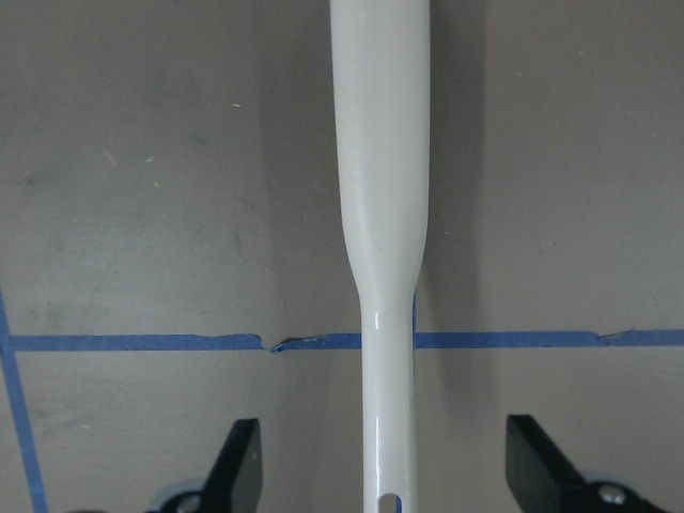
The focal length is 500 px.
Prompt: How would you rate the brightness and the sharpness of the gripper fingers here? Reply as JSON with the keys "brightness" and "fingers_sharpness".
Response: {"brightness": "somewhat dim", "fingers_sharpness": "slightly blurry"}

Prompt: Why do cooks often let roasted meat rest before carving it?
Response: Resting helps the meat hold on to its juices when it is cut.

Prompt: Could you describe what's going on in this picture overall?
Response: A long white object, wider towards the top and narrowing to a handle with a hole at its end, stands out against a plain grey-brown surface. Strips of blue run across the surface, and two dark gripper fingers poke in at the bottom corners.

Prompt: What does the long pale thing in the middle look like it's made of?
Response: It looks like smooth, shiny plastic.

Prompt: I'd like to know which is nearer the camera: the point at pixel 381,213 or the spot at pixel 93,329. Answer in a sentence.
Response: The nearer to the camera, of the point at pixel 381,213 and the spot at pixel 93,329, is the point at pixel 381,213.

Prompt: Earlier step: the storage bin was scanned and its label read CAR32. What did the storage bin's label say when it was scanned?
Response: The label read CAR32.

